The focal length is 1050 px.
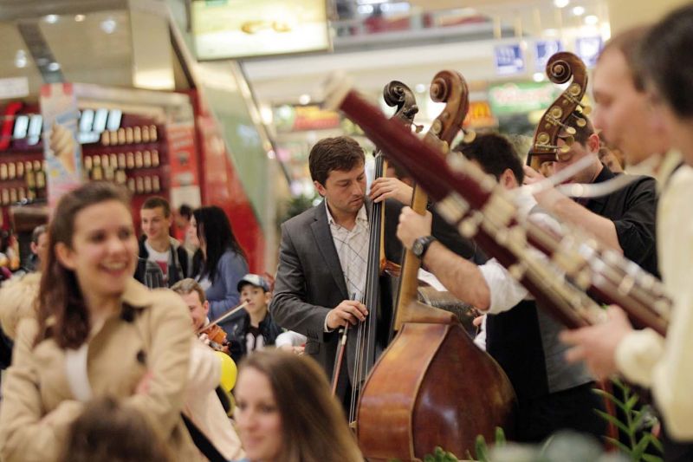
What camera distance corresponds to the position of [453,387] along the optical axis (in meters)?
3.07

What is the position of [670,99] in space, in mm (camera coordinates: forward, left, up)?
(1544, -476, 193)

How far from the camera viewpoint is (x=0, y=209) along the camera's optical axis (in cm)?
1352

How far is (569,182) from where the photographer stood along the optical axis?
3754mm

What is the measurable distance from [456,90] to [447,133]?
0.13 m

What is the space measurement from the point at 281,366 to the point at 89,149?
10783 mm

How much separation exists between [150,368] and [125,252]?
288 mm

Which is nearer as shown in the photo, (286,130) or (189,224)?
(189,224)

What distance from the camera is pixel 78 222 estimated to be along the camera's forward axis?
2.52m

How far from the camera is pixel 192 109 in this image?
11875 millimetres

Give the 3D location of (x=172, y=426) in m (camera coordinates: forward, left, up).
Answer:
(2.46, 0.41, -0.46)

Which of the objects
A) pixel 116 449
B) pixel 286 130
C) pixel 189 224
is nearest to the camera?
pixel 116 449

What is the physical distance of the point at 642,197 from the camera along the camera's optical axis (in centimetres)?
348

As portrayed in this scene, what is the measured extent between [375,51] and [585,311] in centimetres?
2069

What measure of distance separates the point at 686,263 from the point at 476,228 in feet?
2.13

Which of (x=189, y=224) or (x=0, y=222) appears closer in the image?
(x=189, y=224)

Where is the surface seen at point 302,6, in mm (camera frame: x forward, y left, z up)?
(8906, 370, 1898)

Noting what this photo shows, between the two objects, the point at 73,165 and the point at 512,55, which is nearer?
the point at 73,165

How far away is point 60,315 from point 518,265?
3.68 ft

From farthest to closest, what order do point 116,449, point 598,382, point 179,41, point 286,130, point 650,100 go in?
point 286,130, point 179,41, point 598,382, point 116,449, point 650,100

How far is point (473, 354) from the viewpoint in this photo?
10.2ft

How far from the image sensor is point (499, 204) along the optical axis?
201 cm

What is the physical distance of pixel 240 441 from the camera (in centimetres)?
288
